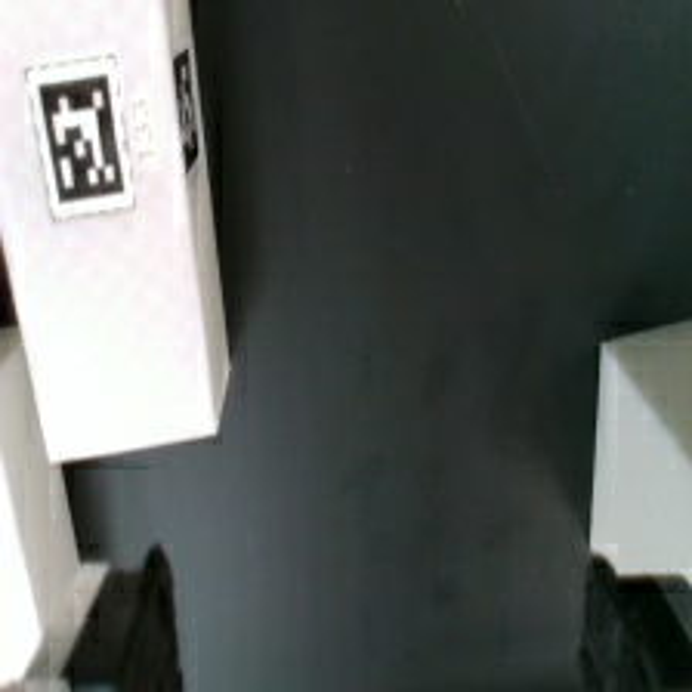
Based on this photo, what's the distance between the point at column 532, row 641 and the point at column 341, row 180? In cm, please. -> 16.1
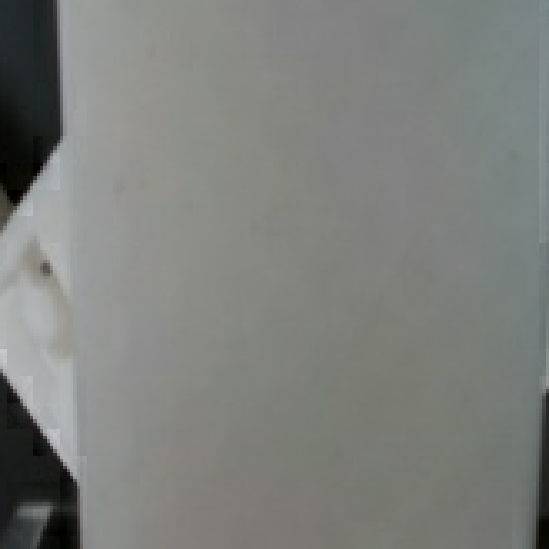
Based on this photo, what's the distance between the point at column 118, row 464 and the point at column 427, row 267? In cm, please. -> 4.0
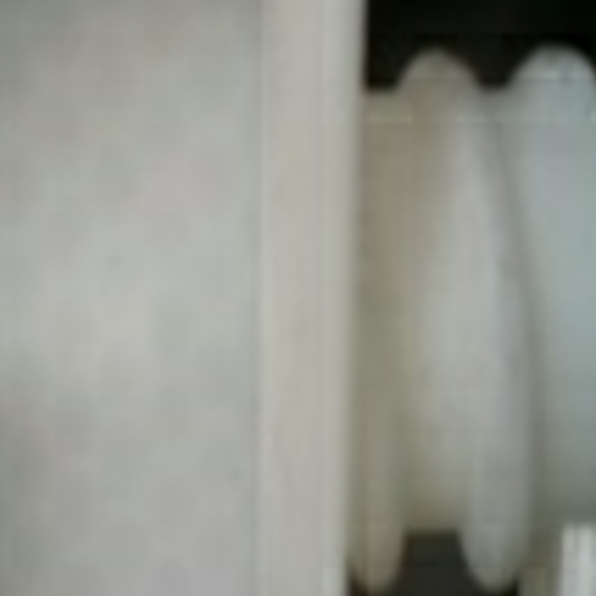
Based on this photo, what's the distance between the point at column 381, row 41 and the point at column 186, row 543? In cm, please. -> 4.4
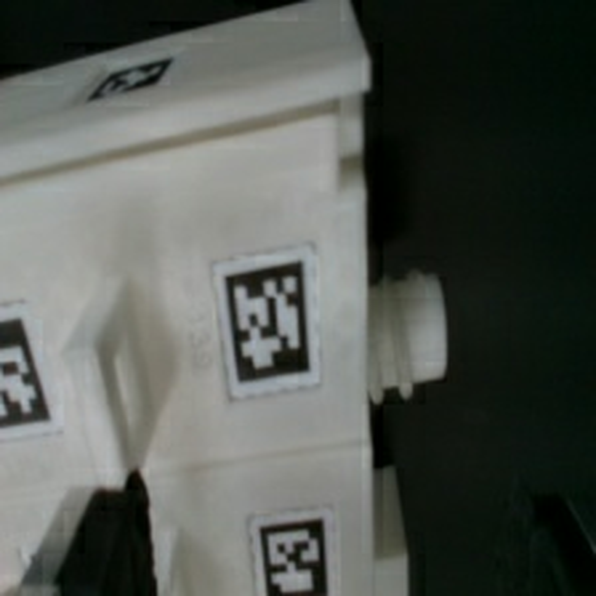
Based on this photo, what's the distance between the point at column 504, row 286 and the point at column 536, row 371? In cm, please. -> 3.0
